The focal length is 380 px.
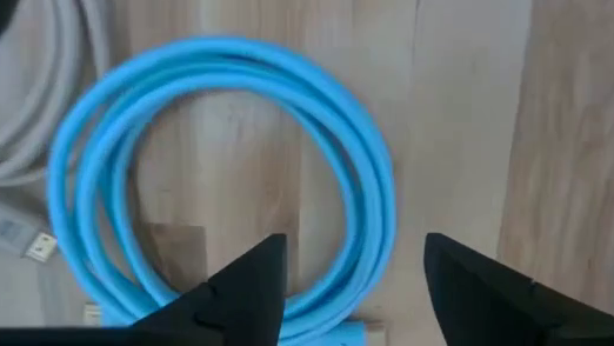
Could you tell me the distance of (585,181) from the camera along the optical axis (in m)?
0.154

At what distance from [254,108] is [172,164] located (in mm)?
46

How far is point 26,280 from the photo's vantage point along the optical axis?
7.71 inches

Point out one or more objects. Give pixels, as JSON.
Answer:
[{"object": "coiled light-blue USB cable", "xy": [221, 195]}]

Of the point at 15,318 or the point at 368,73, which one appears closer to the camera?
the point at 368,73

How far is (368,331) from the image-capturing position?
177 mm

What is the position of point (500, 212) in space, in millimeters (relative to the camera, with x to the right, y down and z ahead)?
(84, 17, 161)

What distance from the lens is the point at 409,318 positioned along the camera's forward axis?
0.573ft

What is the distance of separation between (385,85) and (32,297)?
20.4 cm

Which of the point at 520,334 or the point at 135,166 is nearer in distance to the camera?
the point at 520,334

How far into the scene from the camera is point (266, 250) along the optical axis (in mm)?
92

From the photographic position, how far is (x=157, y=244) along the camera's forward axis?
18.4cm

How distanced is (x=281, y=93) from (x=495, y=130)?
89 mm

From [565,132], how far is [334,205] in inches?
3.97

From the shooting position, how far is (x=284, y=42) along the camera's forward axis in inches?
6.32

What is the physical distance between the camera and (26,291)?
19.7 centimetres

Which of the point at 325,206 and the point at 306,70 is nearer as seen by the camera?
the point at 306,70

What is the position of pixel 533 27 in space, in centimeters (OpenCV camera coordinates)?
(8.9, -5.7, 14.7)
